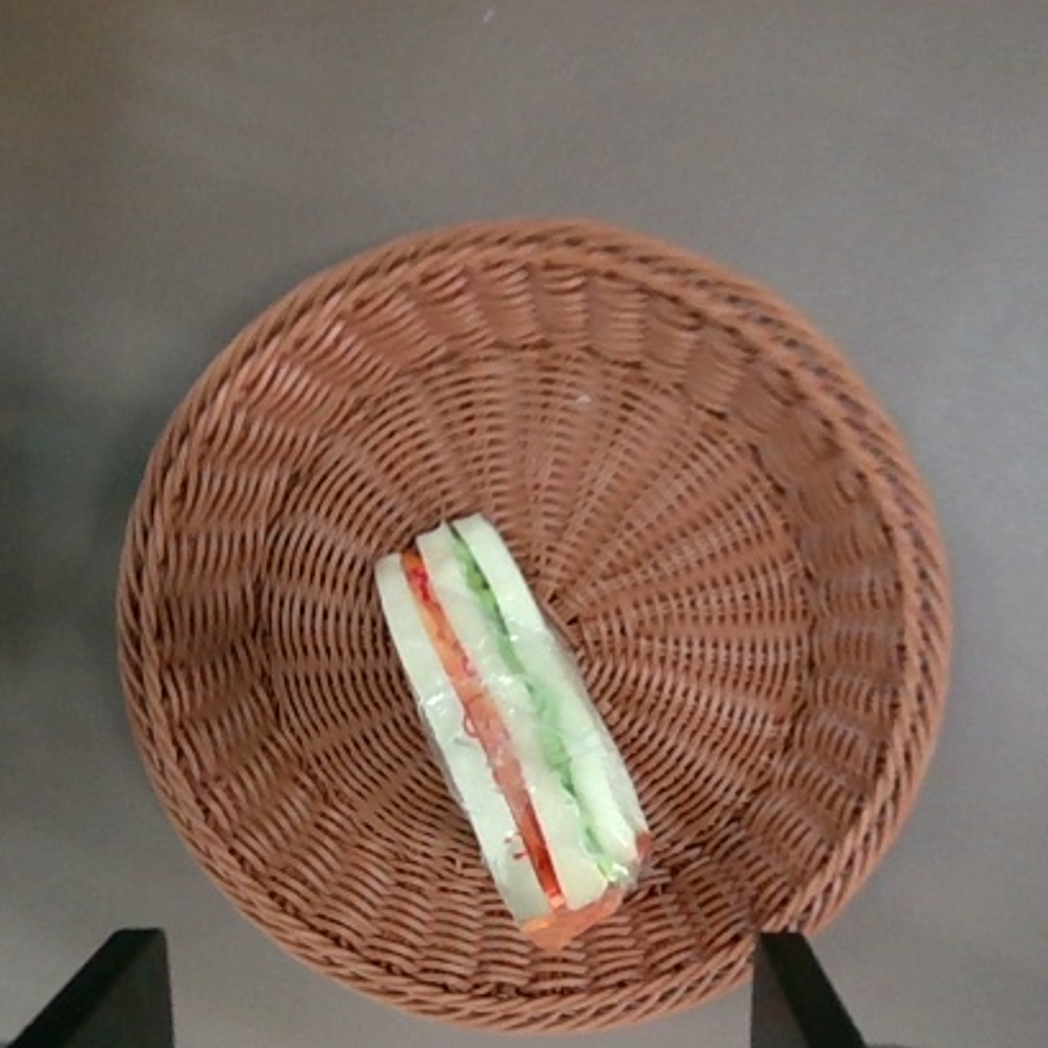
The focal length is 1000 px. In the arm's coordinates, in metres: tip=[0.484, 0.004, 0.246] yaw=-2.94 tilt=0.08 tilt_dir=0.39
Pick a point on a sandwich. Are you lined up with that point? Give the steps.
Sandwich: at (503, 723)
Where the gripper would land: (541, 702)
Gap right in the picture ≈ -0.011 m
Gap up in the picture ≈ -0.006 m
Picture right, in the arm's axes = (cos(yaw), sin(yaw)) = (cos(-2.94), sin(-2.94)) = (-0.980, -0.200)
Picture up, in the arm's axes = (-sin(yaw), cos(yaw)) = (0.200, -0.980)
Move = gap right × picture right + gap up × picture up = -0.011 × (-0.980, -0.200) + (-0.006) × (0.200, -0.980) = (0.010, 0.008) m
Target = tip + move = (0.484, 0.004) + (0.010, 0.008) = (0.494, 0.012) m
Length of the move = √(0.010² + 0.008²) = 0.013 m
Lined up (within 0.02 m)? 0.013 < 0.02, so yes
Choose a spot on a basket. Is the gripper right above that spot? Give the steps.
Basket: at (793, 513)
Where the gripper would land: (541, 702)
Gap right in the picture ≈ 0.091 m
Gap up in the picture ≈ 0.055 m
Picture right, in the arm's axes = (cos(yaw), sin(yaw)) = (cos(-2.94), sin(-2.94)) = (-0.980, -0.200)
Picture up, in the arm's axes = (-sin(yaw), cos(yaw)) = (0.200, -0.980)
Move = gap right × picture right + gap up × picture up = 0.091 × (-0.980, -0.200) + 0.055 × (0.200, -0.980) = (-0.078, -0.072) m
Target = tip + move = (0.484, 0.004) + (-0.078, -0.072) = (0.406, -0.068) m
Length of the move = √((-0.078)² + (-0.072)²) = 0.106 m
Lined up (within 0.02 m)? 0.106 ≥ 0.02, so no
